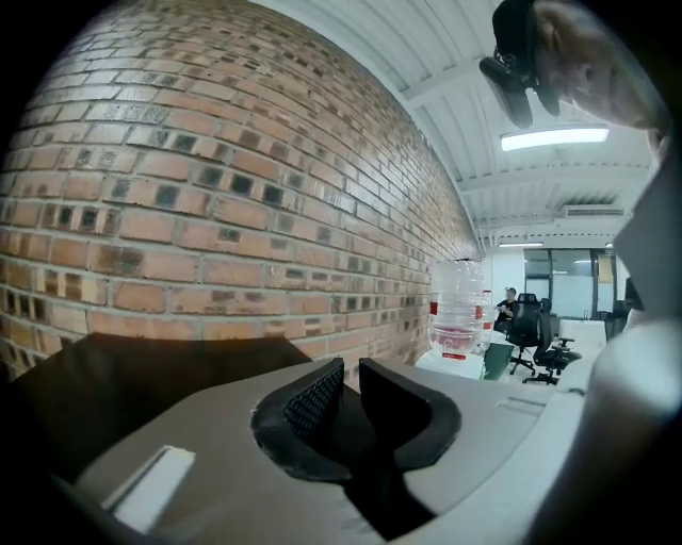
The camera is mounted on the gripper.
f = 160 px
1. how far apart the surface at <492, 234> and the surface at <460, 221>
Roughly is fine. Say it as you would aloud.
two thousand six hundred two millimetres
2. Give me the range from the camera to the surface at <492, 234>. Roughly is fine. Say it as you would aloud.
three thousand one hundred twenty-seven millimetres
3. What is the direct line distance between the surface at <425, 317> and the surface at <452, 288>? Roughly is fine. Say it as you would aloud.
three hundred thirty-six millimetres
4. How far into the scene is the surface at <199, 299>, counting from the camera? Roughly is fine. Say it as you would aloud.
two hundred thirty-six millimetres
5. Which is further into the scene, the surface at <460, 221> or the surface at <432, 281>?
the surface at <460, 221>
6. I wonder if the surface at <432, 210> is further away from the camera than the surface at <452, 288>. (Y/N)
Y
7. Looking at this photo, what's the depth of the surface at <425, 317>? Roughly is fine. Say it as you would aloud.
nine hundred four millimetres
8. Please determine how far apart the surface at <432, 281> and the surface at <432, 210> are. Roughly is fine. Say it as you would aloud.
five hundred sixty-six millimetres
